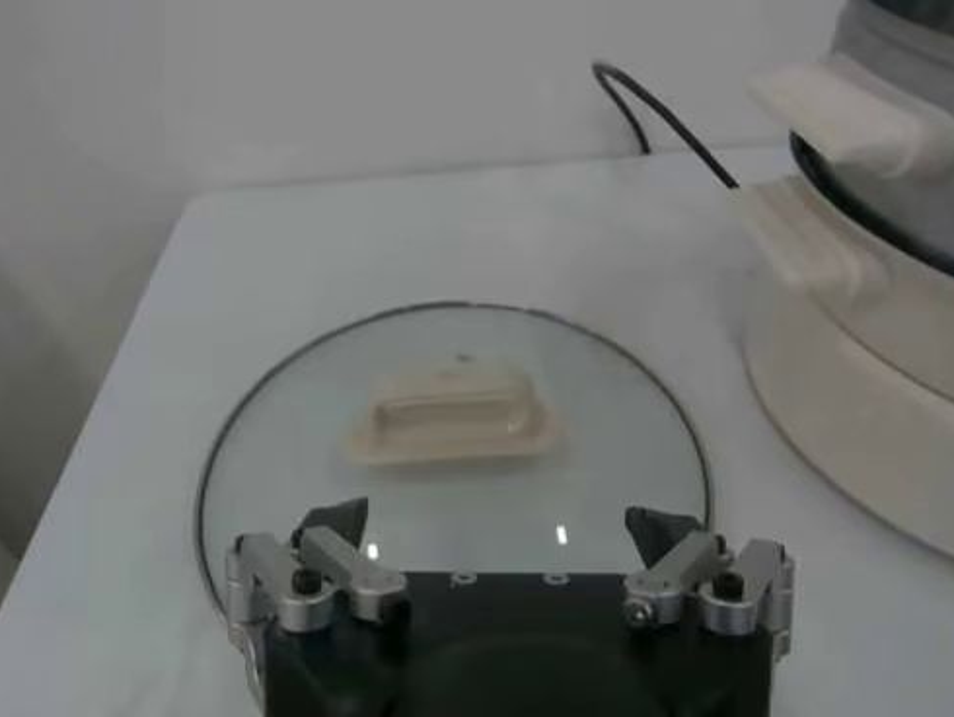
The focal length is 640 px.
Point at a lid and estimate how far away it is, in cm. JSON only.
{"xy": [472, 414], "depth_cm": 33.7}
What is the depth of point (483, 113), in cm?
58.8
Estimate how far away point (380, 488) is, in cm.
35.1
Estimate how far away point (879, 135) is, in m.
0.239
